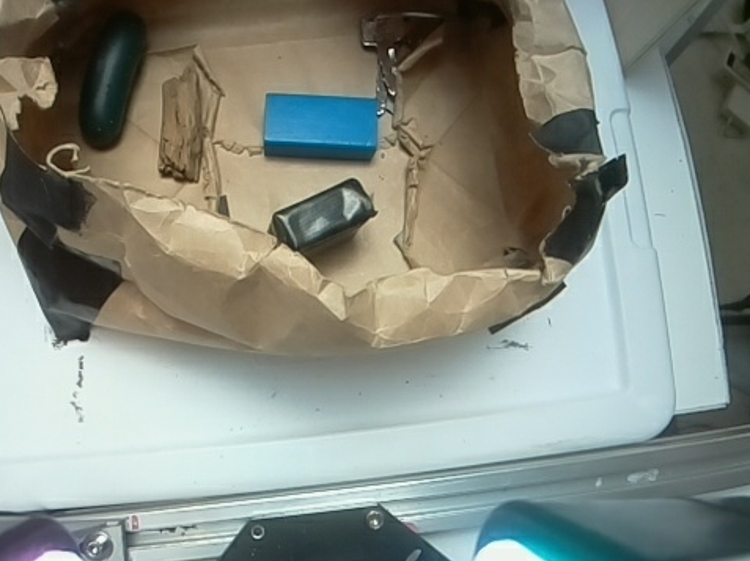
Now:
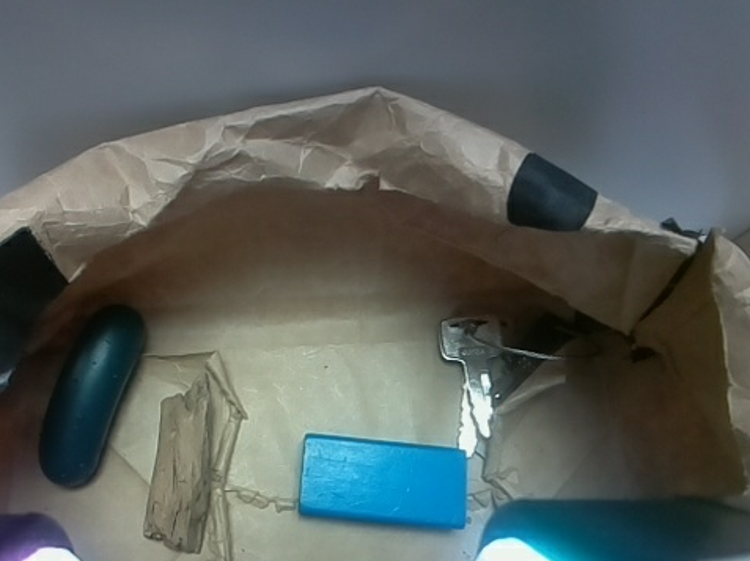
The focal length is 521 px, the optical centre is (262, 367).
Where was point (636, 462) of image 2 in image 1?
[499, 109]
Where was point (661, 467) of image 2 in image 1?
[514, 107]
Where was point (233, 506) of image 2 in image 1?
[219, 152]
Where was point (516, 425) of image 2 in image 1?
[415, 89]
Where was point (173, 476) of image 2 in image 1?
[176, 123]
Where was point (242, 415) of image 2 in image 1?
[221, 93]
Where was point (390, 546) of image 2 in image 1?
[328, 172]
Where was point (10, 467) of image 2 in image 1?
[56, 141]
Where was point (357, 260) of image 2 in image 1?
out of view
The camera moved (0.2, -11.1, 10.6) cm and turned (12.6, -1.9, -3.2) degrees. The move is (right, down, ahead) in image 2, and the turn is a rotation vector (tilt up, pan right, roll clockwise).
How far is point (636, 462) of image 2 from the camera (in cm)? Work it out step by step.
In image 1: (499, 109)
Lens distortion: too large to triangulate
Depth by eye ≈ 19.6 cm
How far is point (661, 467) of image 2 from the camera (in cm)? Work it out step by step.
In image 1: (514, 107)
Lens distortion: too large to triangulate
Depth by eye ≈ 18.8 cm
